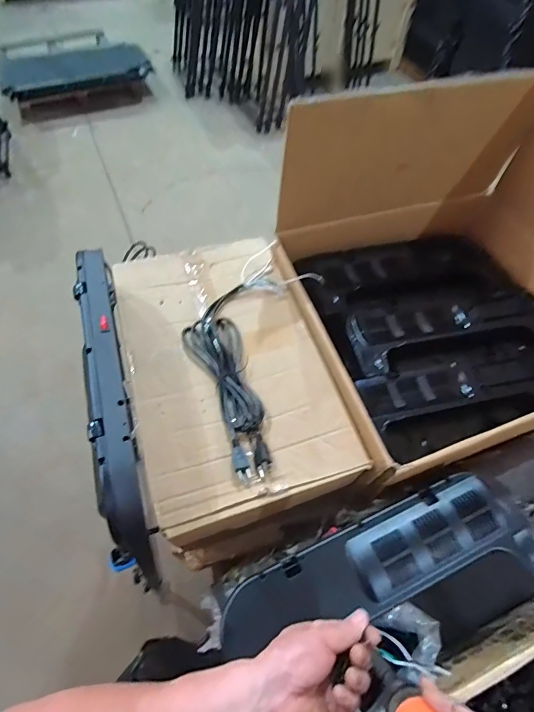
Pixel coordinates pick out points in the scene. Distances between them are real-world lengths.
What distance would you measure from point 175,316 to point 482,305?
67.3 centimetres

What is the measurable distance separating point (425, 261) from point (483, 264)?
13.7 centimetres

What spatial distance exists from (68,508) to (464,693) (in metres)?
1.609

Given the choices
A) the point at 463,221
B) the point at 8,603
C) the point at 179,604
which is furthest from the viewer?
the point at 8,603

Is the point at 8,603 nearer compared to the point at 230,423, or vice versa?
the point at 230,423

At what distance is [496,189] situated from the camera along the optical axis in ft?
3.083

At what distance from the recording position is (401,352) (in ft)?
2.625

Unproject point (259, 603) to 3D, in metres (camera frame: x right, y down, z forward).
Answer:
(-0.010, 0.329, 0.515)

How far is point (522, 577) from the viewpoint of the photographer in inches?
30.48

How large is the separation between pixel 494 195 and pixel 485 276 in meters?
0.219

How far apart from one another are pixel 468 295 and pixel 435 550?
0.562 meters

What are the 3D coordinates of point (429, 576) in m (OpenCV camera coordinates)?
(0.228, 0.308, 0.543)

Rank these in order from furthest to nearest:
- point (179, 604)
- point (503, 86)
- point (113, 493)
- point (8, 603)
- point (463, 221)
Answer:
1. point (8, 603)
2. point (179, 604)
3. point (463, 221)
4. point (503, 86)
5. point (113, 493)

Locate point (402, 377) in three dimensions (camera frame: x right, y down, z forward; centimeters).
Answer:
(28.3, 4.5, 81.2)

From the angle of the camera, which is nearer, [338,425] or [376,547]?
[376,547]

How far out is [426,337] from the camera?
0.820 m

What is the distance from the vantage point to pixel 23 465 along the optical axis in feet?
5.454

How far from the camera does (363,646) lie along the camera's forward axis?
1.371ft

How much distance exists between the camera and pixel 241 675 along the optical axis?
0.386 m

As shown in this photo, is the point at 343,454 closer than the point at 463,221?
Yes

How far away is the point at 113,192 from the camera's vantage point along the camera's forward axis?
2.283 meters

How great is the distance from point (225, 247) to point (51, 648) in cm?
129.9

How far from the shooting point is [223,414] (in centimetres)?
66.2
